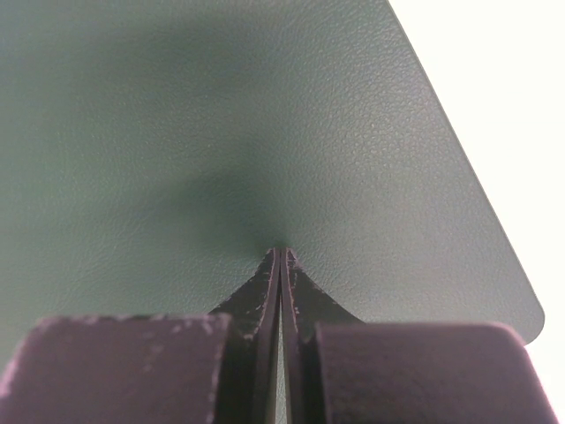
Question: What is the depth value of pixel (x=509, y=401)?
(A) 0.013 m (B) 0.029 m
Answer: (B) 0.029 m

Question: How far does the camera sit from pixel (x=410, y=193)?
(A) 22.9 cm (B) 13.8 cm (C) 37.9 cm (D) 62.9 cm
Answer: (B) 13.8 cm

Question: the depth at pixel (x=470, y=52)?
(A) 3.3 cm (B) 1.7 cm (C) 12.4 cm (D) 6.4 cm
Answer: (C) 12.4 cm

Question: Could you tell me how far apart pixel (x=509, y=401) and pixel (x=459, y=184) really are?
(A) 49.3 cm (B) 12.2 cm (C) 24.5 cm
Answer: (B) 12.2 cm

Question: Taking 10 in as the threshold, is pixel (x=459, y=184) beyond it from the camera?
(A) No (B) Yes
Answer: (A) No

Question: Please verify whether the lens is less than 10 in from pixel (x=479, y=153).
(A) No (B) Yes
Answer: (B) Yes

